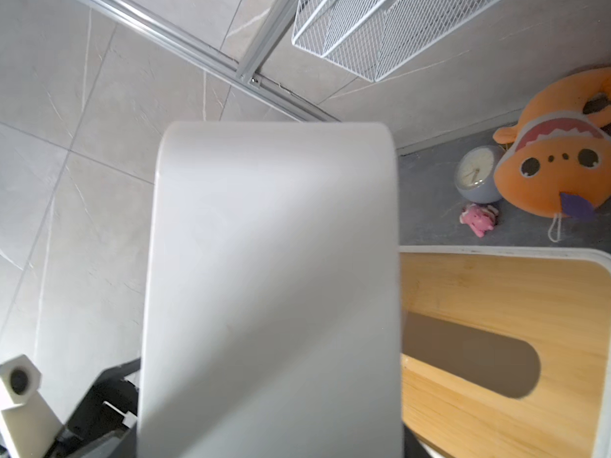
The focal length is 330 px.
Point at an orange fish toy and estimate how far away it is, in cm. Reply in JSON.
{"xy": [561, 170], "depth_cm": 38.5}
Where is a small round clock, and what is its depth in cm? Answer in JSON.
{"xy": [478, 164], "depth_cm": 54.0}
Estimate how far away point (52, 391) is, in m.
0.626
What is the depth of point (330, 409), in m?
0.069
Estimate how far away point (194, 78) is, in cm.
72.1
